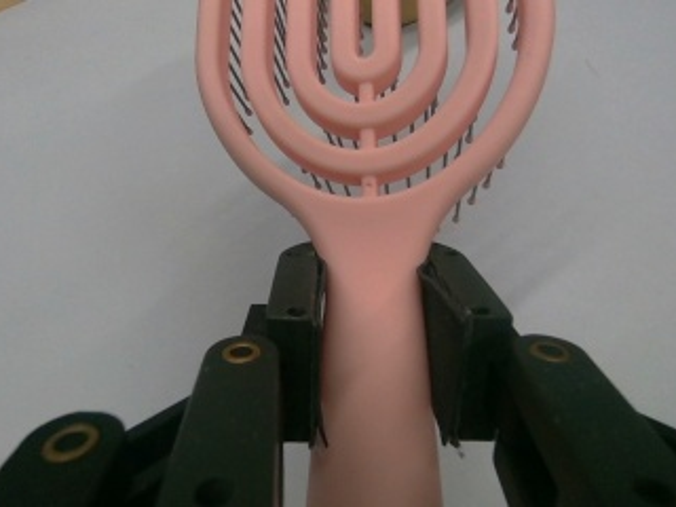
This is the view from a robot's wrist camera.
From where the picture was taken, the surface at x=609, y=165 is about 7.7 inches away.
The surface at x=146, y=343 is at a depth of 6.6 inches.
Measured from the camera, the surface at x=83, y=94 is 9.0 inches away.
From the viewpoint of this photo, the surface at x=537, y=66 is 3.2 inches away.
